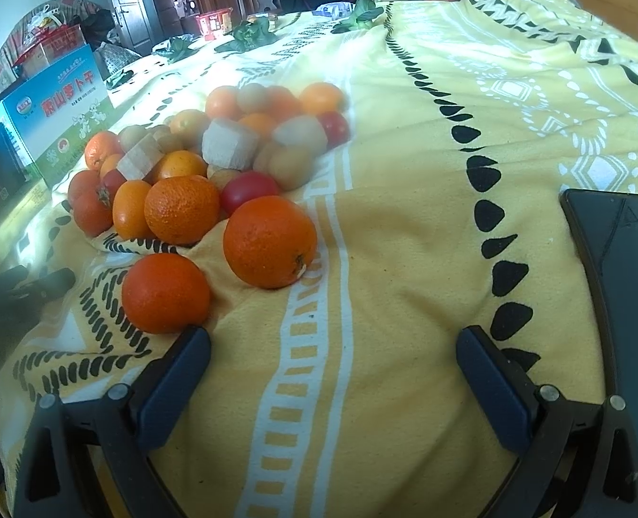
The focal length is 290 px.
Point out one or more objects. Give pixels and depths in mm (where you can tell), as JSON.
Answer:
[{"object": "larger orange", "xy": [270, 242], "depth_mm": 106}, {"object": "loose orange", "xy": [166, 293], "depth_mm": 102}, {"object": "black phone", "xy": [637, 310]}]

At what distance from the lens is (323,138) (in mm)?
170

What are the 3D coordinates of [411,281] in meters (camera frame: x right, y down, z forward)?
(0.035, 0.009, 0.107)

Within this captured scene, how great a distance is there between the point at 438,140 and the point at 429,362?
0.407 feet

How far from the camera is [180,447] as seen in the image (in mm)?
75

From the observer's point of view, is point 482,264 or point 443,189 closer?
point 482,264

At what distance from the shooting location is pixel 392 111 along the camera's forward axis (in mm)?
188

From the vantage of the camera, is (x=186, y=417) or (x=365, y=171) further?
(x=365, y=171)

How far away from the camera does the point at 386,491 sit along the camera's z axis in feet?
0.202

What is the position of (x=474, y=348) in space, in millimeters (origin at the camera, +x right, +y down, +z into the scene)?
(49, 29, 80)

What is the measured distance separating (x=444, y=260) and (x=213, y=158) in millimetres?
138

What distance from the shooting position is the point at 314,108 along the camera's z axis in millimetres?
199

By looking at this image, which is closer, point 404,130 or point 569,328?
point 569,328

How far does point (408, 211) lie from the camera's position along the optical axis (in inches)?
4.93

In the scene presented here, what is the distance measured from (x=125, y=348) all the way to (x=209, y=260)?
0.059 meters

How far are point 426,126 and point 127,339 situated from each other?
202 mm

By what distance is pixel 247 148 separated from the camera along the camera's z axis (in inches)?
6.22

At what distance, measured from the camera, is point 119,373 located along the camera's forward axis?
3.49 inches
